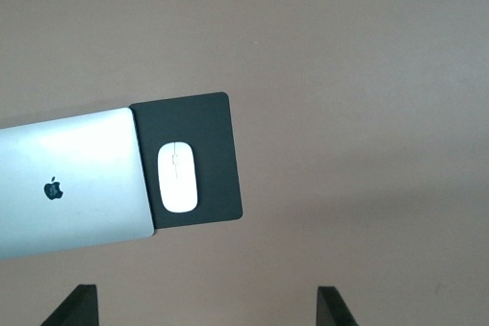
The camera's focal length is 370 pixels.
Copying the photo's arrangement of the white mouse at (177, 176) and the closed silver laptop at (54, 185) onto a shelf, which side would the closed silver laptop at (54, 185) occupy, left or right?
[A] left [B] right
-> [A] left
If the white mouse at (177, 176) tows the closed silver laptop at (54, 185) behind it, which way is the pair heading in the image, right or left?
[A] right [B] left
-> [A] right
